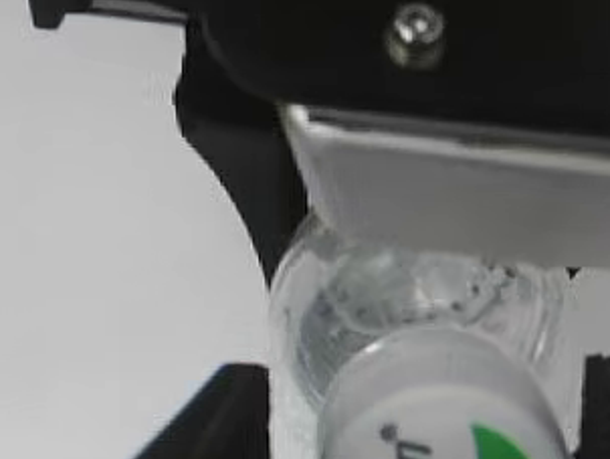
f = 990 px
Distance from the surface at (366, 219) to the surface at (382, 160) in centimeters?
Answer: 1.3 centimetres
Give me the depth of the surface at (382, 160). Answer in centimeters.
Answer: 10.8 centimetres
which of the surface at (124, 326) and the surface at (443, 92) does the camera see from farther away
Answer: the surface at (124, 326)
